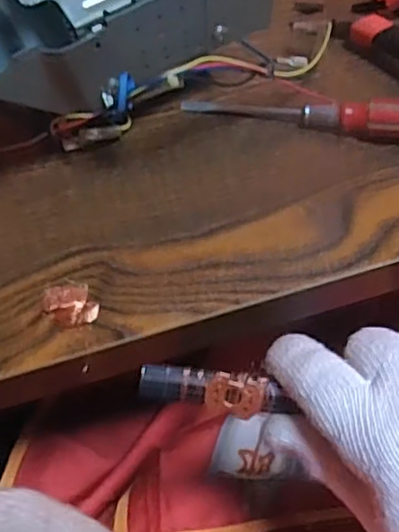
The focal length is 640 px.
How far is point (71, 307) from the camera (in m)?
0.315
